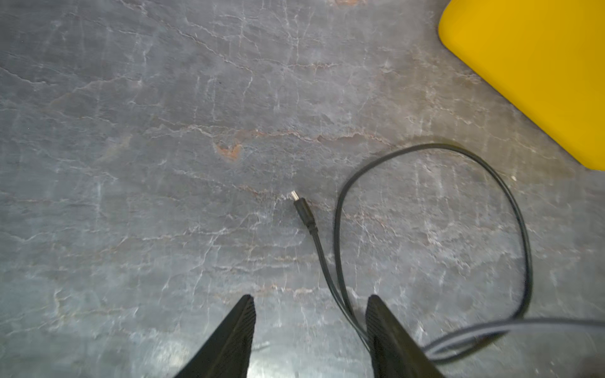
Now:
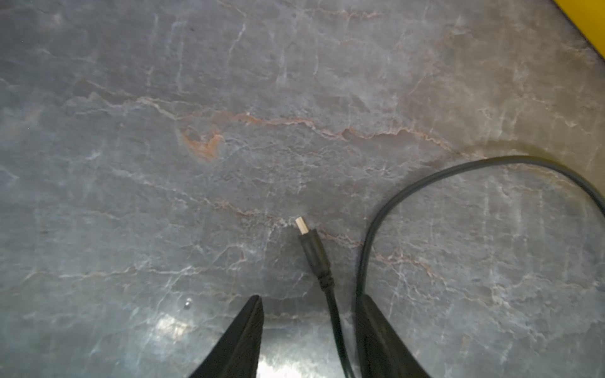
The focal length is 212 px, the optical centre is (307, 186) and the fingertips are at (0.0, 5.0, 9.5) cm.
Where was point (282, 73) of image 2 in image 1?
[277, 104]
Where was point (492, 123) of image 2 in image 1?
[415, 125]
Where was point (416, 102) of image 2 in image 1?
[363, 116]
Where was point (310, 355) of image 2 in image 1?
[307, 284]
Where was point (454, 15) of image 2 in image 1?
[383, 61]
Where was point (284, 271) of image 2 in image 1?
[285, 228]
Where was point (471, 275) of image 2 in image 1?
[412, 225]
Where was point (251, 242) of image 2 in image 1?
[263, 210]
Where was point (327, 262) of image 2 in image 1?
[313, 218]
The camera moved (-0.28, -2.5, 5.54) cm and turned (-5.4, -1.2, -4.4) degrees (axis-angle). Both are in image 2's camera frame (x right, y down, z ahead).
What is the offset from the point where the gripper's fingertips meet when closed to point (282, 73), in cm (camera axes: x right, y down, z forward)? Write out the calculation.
Same point in image 1: (277, 104)
Lens distortion: small
Corrected for the turn = (277, 104) rotated by (5.4, 1.2, 4.4) degrees = (288, 78)
Disparity in x = 288 − 282 = 6 px, too small to triangulate
Depth by eye ≈ 10.3 cm
Right of the camera ≈ -1.2 cm
Down from the camera ≈ -5.2 cm
Offset = (right, down, depth) − fingertips = (-1.2, -5.2, 10.3) − (0.0, 5.0, 9.5) = (-1.2, -10.2, 0.8) cm
If I closed now, would that point be between the fingertips? no
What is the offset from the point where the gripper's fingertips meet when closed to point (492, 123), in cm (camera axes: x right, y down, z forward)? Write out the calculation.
Same point in image 1: (415, 125)
Lens distortion: small
Corrected for the turn = (415, 125) rotated by (5.4, 1.2, 4.4) degrees = (429, 111)
Disparity in x = 429 − 492 = -63 px
Pixels from centre = 429 − 307 = 122 px
Depth = (focal length × move right − pixels from centre × move ahead) / disparity = (212 × (-0.28) − 122 × 5.54) / (-63) = (-59.36 − 675.88) / (-63) = -735.24 / (-63) = 11.7 cm
Right of the camera ≈ 10.3 cm
Down from the camera ≈ -3.3 cm
Offset = (right, down, depth) − fingertips = (10.3, -3.3, 11.7) − (0.0, 5.0, 9.5) = (10.3, -8.3, 2.2) cm
If I closed now, would that point be between the fingertips? no
